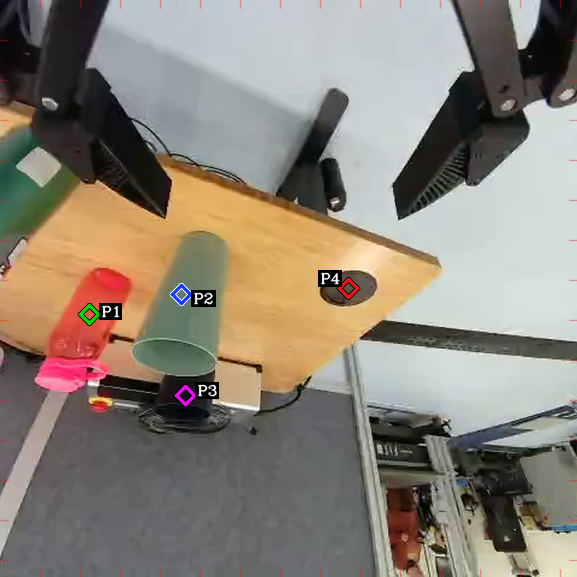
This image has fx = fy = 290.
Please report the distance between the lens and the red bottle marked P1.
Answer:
393 millimetres
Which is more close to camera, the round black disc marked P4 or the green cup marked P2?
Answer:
The green cup
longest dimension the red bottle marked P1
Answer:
176 millimetres
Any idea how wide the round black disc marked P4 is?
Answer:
94 millimetres
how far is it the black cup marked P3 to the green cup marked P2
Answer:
202 millimetres
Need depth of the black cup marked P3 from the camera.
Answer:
427 millimetres
